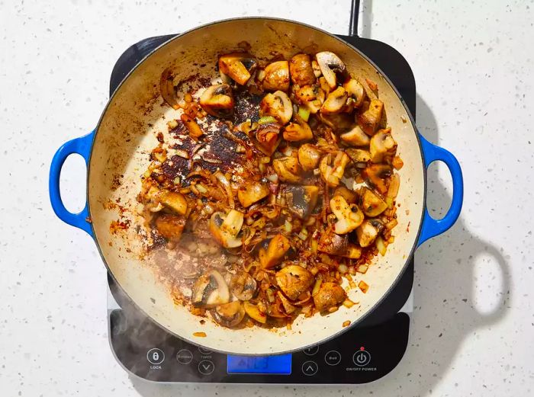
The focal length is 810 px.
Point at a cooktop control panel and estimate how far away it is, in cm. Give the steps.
Pixel: (279, 369)
Edges: (114, 353), (400, 357)
Size in pixels = √((400 - 114)² + (357 - 353)²) = 286 px
Physical size ≈ 27.2 cm
Distance from the camera = focal length × physical size / size in pixels = 810 × 27.2 / 286 = 77.0 cm
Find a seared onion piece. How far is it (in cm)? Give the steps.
Pixel: (168, 88)
Edges: (164, 70), (173, 108)
Size in pixels = √((173 - 164)² + (108 - 70)²) = 39 px
Physical size ≈ 3.8 cm
Distance from the camera = focal length × physical size / size in pixels = 810 × 3.8 / 39 = 78.9 cm
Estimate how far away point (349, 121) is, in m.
0.78
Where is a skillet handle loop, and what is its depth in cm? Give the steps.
Pixel: (457, 191)
Edges: (440, 233), (442, 148)
Size in pixels = √((442 - 440)² + (233 - 148)²) = 85 px
Physical size ≈ 7.6 cm
Distance from the camera = focal length × physical size / size in pixels = 810 × 7.6 / 85 = 72.4 cm
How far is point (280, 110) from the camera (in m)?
0.77
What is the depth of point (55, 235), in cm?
79.5
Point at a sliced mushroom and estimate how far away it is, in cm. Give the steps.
Pixel: (210, 290)
Edges: (193, 304), (223, 279)
Size in pixels = √((223 - 193)² + (304 - 279)²) = 39 px
Physical size ≈ 3.7 cm
Distance from the camera = focal length × physical size / size in pixels = 810 × 3.7 / 39 = 76.8 cm
